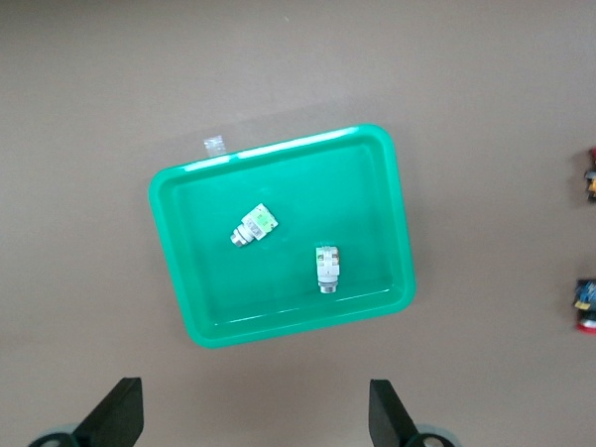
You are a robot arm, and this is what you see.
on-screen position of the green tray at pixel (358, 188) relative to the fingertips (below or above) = above
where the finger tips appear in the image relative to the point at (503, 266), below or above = below
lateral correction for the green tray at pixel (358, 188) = right
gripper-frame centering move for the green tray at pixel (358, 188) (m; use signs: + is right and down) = (0.116, -0.103)
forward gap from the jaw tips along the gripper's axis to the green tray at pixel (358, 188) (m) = 0.381
